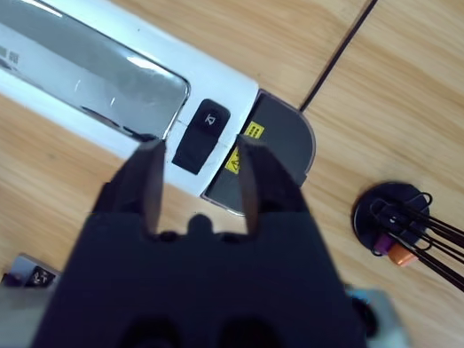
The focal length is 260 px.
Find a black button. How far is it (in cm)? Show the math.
Location: (202, 136)
Edge pixels: (185, 168), (217, 103)
Span in the image = √((217 − 185)² + (168 − 103)²) = 72 px
Actual span ≈ 4.7 cm
Distance from the camera = focal length × actual span / span in the image = 260 × 4.7 / 72 = 17.0 cm
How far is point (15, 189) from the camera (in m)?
0.411
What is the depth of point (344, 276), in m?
0.408
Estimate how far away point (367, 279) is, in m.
0.408
